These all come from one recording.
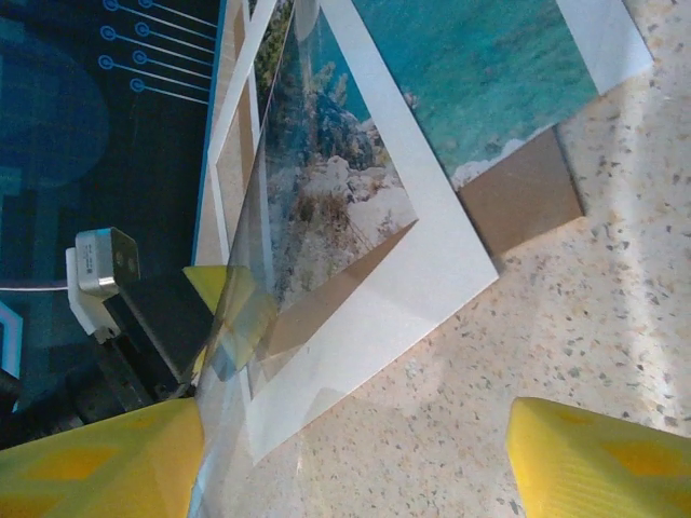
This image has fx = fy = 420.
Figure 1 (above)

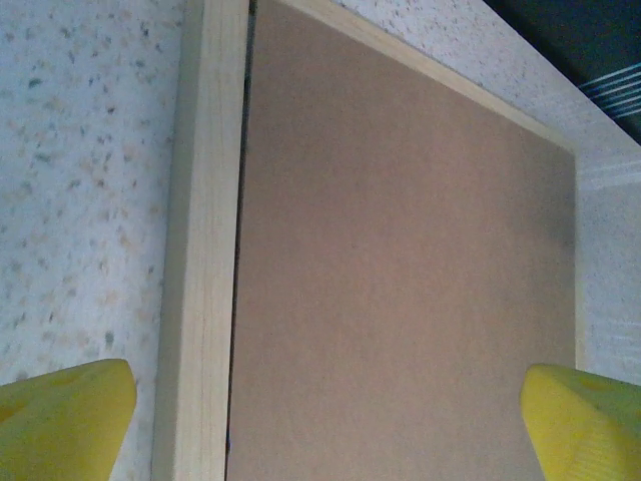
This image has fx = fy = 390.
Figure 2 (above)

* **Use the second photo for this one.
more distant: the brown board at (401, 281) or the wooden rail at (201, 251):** The brown board.
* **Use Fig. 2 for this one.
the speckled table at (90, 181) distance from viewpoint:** 13.8 cm.
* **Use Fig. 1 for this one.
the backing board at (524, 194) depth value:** 16.1 cm.
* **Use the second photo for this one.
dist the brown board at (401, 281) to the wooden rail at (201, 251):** 11.5 cm.
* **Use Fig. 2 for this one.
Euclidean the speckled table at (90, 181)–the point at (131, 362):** 6.7 cm.
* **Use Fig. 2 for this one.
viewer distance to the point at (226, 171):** 16.1 cm.
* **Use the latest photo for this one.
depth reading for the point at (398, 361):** 21.3 cm.
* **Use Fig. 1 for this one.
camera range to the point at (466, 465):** 17.7 cm.
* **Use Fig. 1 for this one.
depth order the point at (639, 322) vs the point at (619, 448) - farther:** The point at (639, 322).
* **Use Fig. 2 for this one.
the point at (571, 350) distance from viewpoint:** 34.8 cm.
